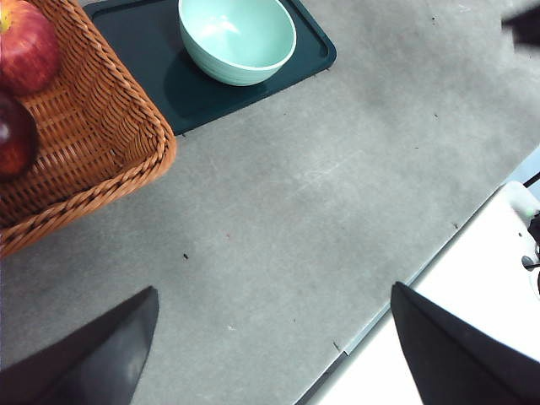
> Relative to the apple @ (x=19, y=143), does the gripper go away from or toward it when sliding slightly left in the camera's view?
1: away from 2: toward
2
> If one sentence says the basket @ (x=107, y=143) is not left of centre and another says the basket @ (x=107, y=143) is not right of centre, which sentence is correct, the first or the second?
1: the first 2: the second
2
